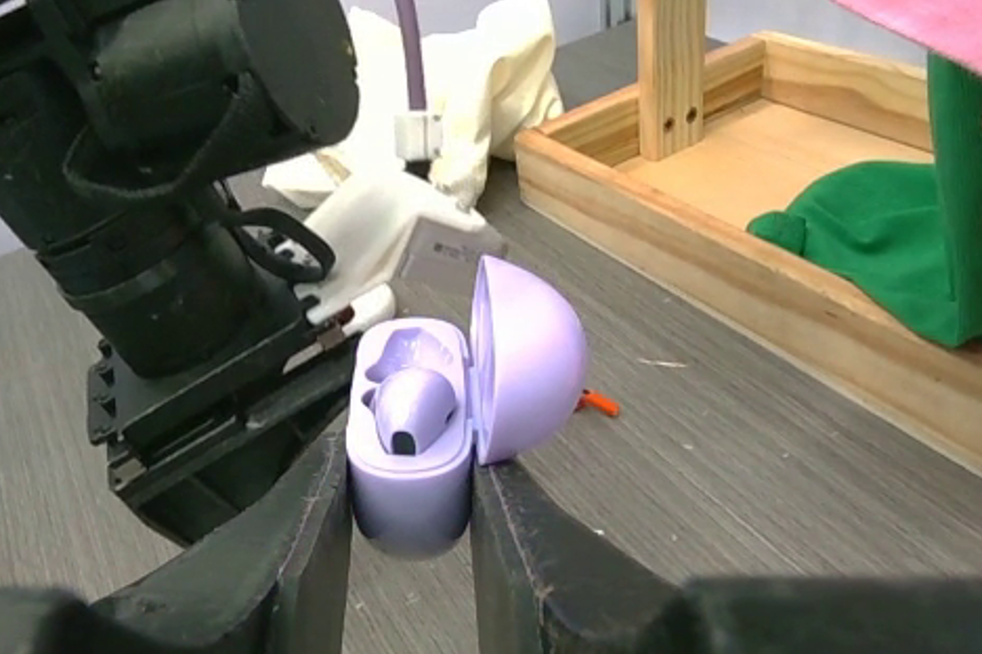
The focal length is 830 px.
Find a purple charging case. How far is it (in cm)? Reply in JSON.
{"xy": [515, 380], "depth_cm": 12.1}
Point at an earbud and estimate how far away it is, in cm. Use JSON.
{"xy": [414, 405], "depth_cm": 12.9}
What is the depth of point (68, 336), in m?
0.552
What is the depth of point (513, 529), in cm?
9.9
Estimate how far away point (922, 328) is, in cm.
34.0
